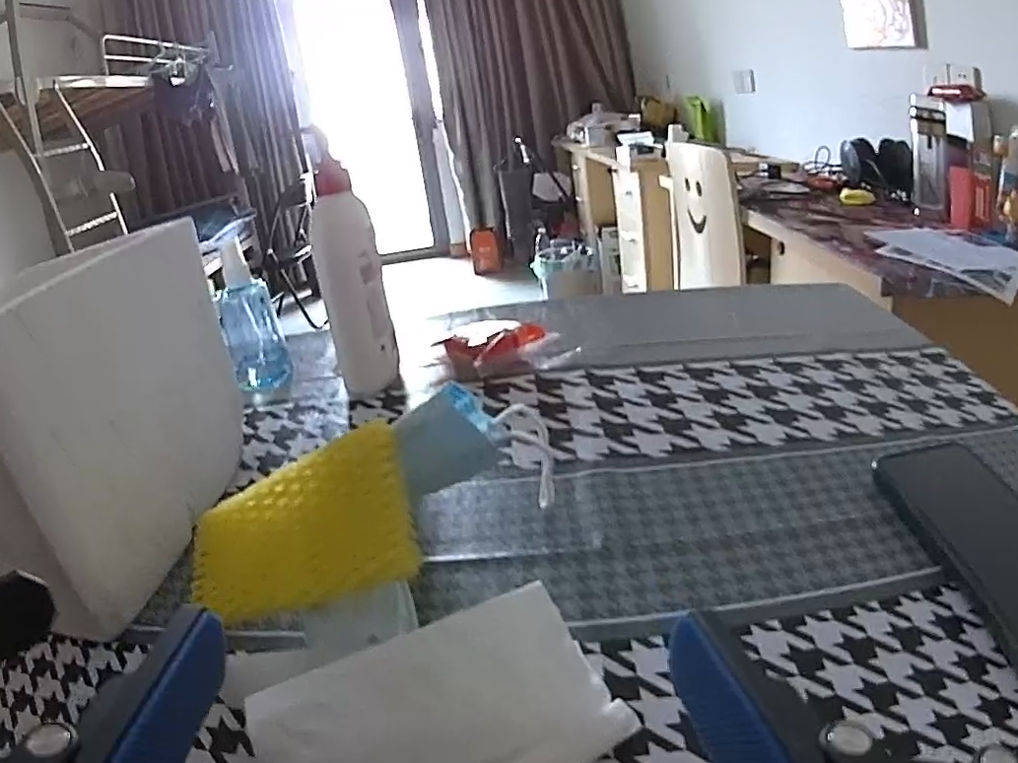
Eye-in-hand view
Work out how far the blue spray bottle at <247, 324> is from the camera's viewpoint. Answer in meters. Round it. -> 0.46
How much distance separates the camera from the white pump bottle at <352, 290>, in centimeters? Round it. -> 39
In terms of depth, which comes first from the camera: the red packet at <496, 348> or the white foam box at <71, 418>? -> white foam box
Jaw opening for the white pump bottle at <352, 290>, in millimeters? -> 45
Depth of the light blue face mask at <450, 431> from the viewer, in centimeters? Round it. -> 24
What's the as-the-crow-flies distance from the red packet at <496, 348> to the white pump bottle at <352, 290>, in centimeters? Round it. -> 11
